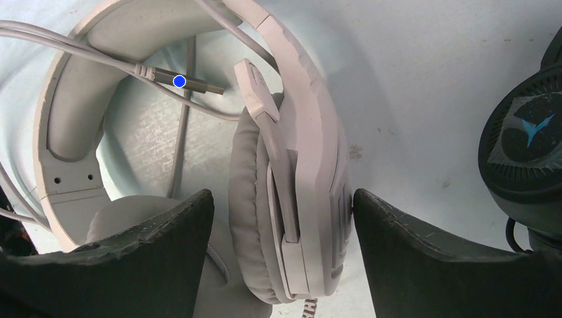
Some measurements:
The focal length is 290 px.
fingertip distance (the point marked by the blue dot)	101 millimetres
